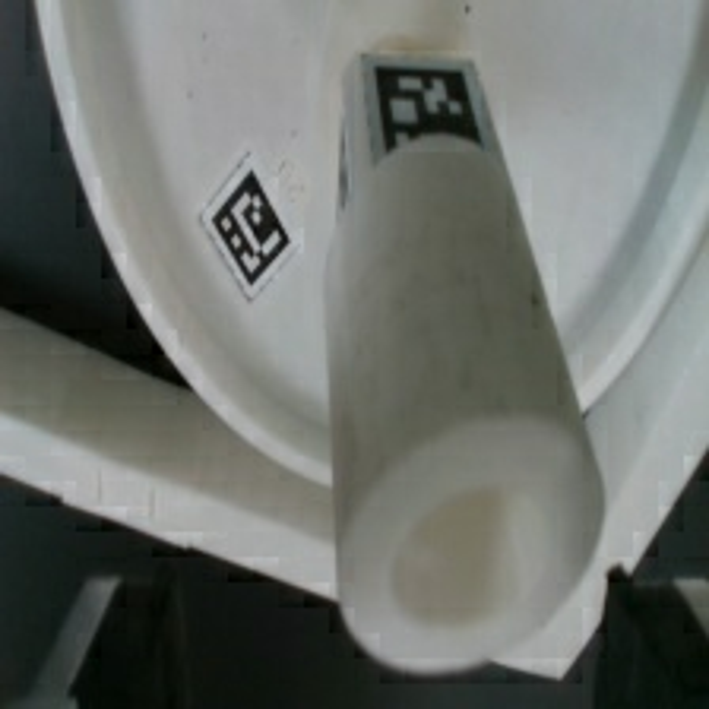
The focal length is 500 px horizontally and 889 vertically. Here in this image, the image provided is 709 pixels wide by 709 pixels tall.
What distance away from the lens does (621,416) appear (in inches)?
7.09

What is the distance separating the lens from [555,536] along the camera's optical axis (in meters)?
0.077

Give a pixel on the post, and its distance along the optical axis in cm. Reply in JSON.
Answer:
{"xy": [460, 381], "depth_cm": 6.7}

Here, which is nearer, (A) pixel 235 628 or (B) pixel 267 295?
(B) pixel 267 295

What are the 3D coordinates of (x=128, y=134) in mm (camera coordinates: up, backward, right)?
(37, -154, -71)

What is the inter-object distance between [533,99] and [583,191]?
26 mm

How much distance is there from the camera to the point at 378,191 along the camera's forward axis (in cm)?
8.7

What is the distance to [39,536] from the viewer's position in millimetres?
253

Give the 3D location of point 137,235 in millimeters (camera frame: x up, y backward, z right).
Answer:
(21, -163, -72)

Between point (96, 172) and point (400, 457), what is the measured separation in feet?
0.409

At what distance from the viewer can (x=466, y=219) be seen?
80mm

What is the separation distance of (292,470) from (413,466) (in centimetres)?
13.7

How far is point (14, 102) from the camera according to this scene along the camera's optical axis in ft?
0.539

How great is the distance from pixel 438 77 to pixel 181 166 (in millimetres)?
93

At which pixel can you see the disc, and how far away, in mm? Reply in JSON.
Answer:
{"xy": [175, 144], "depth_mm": 159}

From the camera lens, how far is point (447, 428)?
65 millimetres

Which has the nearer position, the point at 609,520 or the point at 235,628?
the point at 609,520

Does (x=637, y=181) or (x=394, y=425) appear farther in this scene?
(x=637, y=181)

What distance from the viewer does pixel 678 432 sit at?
0.166 m
